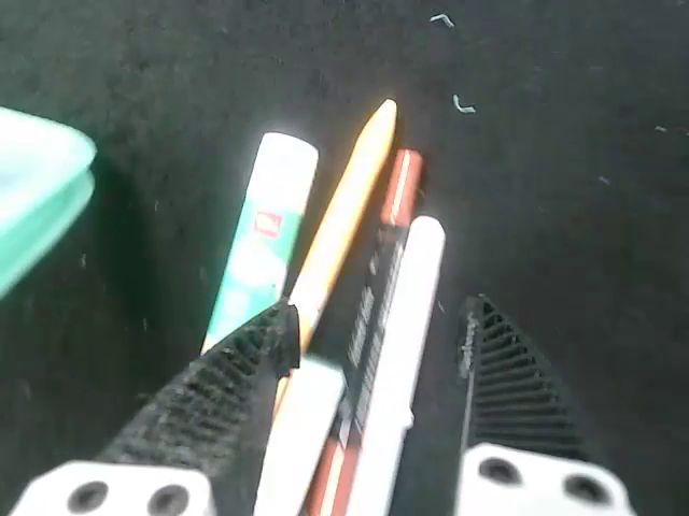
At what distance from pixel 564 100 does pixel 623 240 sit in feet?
0.178

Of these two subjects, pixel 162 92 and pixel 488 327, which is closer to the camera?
pixel 488 327

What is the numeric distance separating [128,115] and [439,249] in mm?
124

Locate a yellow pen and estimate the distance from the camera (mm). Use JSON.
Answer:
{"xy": [345, 215], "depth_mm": 170}

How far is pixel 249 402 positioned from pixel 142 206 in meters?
0.110

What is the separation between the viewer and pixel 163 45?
182 millimetres

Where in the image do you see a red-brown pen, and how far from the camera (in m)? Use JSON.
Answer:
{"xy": [379, 291], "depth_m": 0.173}

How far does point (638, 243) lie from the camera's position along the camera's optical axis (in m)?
0.174

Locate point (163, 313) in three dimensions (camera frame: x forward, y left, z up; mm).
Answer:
(180, 64, -23)

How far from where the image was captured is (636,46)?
17.6cm

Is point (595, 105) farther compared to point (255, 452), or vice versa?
point (595, 105)

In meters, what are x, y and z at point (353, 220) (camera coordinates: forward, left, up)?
(0.170, -0.005, 0.011)

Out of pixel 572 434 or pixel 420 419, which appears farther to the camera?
pixel 420 419

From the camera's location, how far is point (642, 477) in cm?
17.1

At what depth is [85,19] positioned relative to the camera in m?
0.184

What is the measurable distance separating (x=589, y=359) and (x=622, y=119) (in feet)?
0.283

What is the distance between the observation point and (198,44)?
0.182 m

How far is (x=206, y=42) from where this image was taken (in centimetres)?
18.2

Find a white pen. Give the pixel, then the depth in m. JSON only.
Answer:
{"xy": [404, 312], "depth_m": 0.170}

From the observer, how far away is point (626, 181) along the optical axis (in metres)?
0.175
